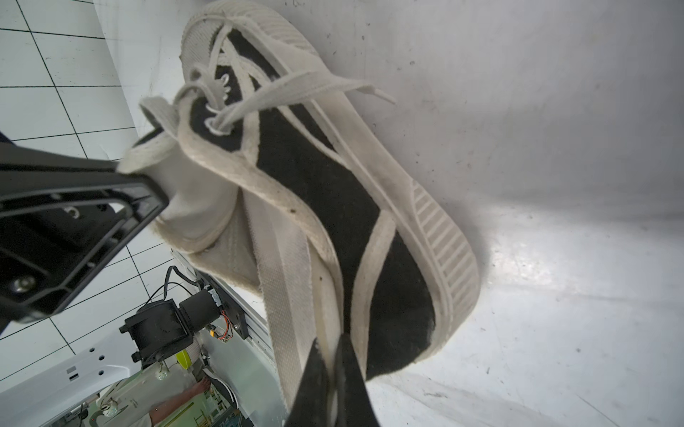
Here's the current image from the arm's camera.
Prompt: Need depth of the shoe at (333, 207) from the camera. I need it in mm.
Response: About 97 millimeters

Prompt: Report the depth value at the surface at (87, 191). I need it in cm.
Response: About 9.4 centimeters

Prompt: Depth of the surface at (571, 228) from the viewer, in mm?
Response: About 95 millimeters

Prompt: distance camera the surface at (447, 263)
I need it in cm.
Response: About 10.3 centimeters

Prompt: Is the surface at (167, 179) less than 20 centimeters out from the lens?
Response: Yep

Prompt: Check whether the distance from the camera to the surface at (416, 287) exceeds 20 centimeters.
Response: Nope

